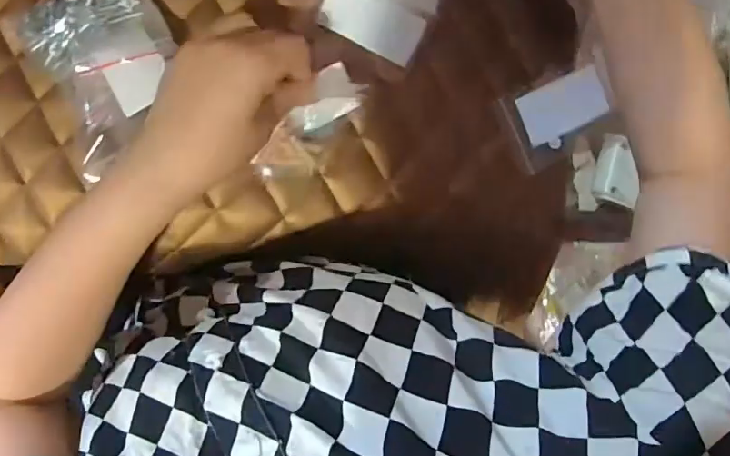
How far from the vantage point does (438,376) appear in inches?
10.99

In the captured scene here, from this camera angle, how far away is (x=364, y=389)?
0.277 meters

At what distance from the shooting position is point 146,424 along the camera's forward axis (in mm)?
287

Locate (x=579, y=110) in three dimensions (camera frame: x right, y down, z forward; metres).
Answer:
(0.191, -0.098, 0.459)

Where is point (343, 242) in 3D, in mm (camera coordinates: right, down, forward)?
(-17, 12, 444)

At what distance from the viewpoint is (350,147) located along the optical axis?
41.7cm

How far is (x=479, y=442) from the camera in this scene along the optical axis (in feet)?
0.795

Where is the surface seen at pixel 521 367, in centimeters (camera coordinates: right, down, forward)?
(8.2, 7.2, 27.4)

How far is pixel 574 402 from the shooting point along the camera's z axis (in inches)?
9.60

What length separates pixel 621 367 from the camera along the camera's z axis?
0.823ft

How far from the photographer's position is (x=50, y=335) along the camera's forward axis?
0.297 meters

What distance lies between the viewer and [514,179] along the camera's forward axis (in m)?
0.462
